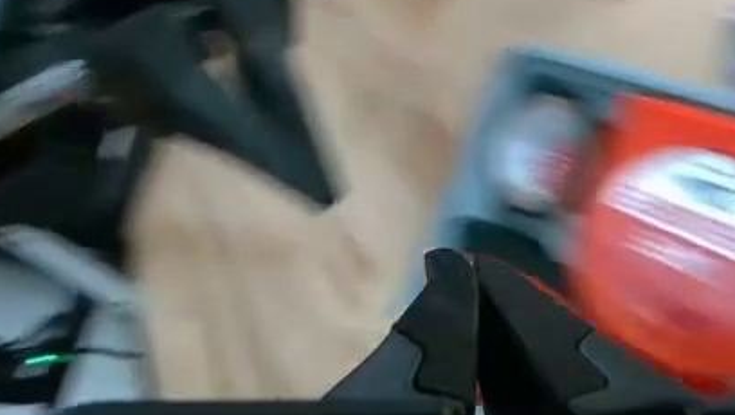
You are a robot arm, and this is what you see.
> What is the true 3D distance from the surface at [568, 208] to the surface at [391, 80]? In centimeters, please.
14.6 centimeters
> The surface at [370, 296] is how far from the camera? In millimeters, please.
285 millimeters
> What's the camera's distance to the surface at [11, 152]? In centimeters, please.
20.2 centimeters
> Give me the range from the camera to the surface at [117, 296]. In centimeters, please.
60.8 centimeters
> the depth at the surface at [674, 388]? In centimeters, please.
5.9 centimeters
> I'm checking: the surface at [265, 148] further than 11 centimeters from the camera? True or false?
true
